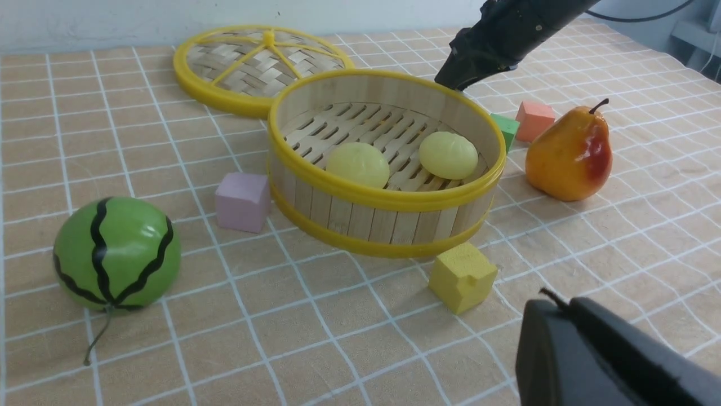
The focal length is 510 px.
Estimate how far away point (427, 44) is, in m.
0.851
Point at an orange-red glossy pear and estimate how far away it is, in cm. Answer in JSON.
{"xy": [569, 155], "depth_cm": 49.2}
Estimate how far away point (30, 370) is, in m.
0.310
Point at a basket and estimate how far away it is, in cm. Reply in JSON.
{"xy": [406, 220], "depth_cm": 41.0}
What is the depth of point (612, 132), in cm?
68.5
